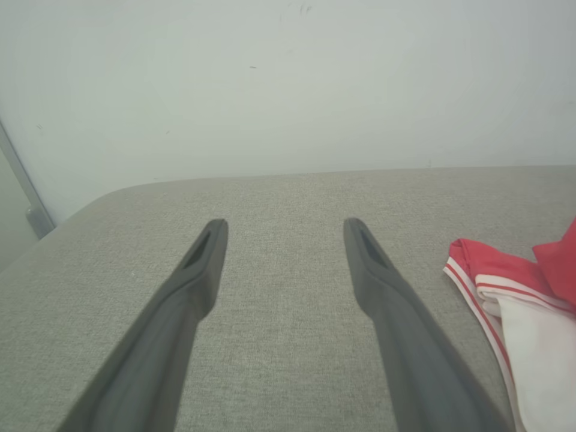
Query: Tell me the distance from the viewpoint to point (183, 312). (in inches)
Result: 2.8 inches or so.
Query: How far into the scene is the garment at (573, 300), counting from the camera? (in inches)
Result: Looks like 7.3 inches.
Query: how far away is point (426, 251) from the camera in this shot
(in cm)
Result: About 28.9 centimeters from the camera.
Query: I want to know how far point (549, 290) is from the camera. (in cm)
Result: Maybe 21.7 centimeters.
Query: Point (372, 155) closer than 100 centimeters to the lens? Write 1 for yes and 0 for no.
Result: 1
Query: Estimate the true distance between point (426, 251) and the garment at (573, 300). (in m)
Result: Around 0.119 meters, point to point.
